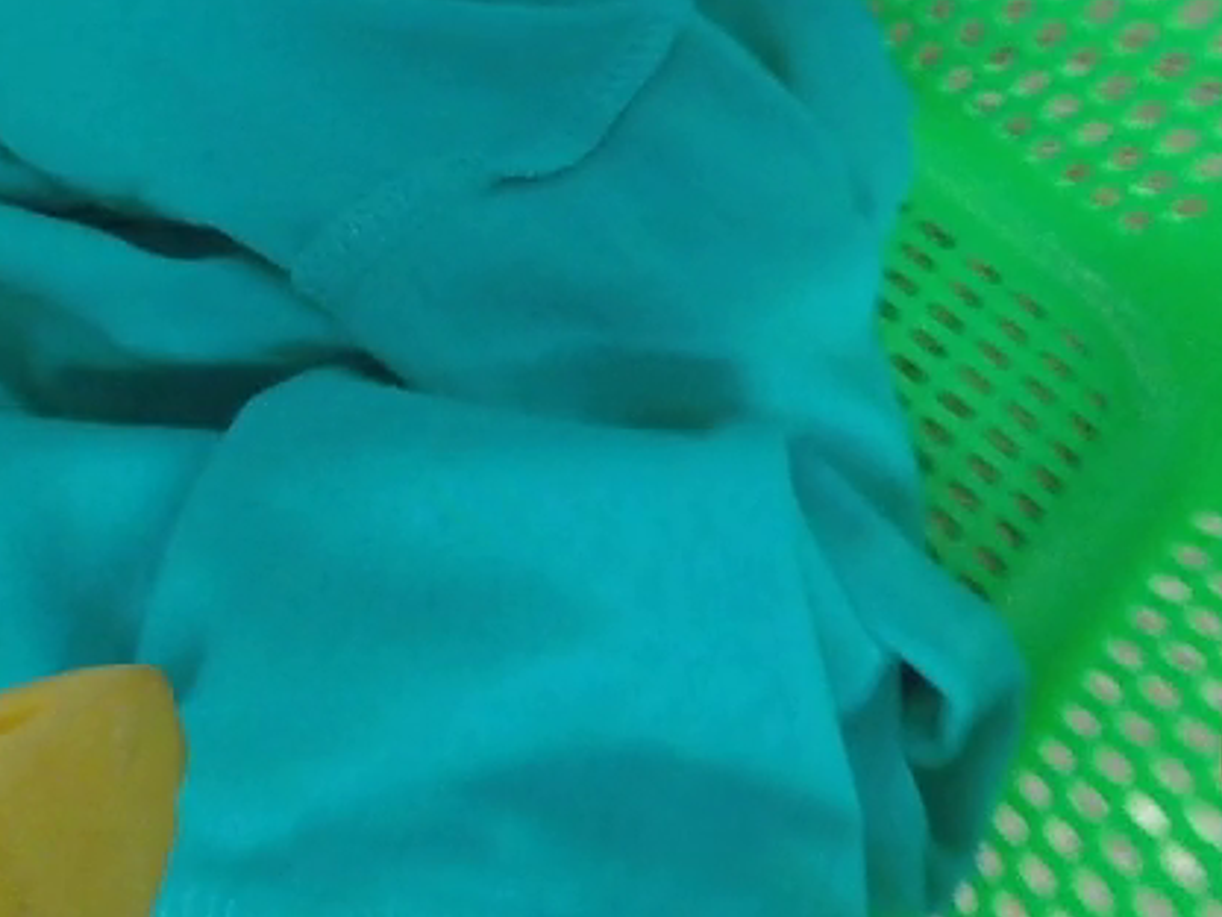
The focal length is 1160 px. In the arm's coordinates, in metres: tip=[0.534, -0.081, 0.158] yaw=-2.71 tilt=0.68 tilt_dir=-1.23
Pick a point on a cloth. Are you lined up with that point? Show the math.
Cloth: pixel (318, 157)
Spot straight below the gripper: (665, 663)
Error right in the image ~ -0.047 m
Error up in the image ~ 0.066 m
Image right, in the arm's axes = (cos(yaw), sin(yaw)) = (cos(-2.71), sin(-2.71)) = (-0.908, -0.418)
Image up, in the arm's axes = (-sin(yaw), cos(yaw)) = (0.418, -0.908)
Move = error right * image right + error up * image up = -0.047 * (-0.908, -0.418) + 0.066 * (0.418, -0.908) = (0.070, -0.040) m
New position = tip + move = (0.534, -0.081) + (0.070, -0.040) = (0.604, -0.121) m
Distance to move = sqrt(0.070**2 + (-0.040)**2) = 0.081 m
Lined up (within 0.02 m)? 0.081 >= 0.02, so no
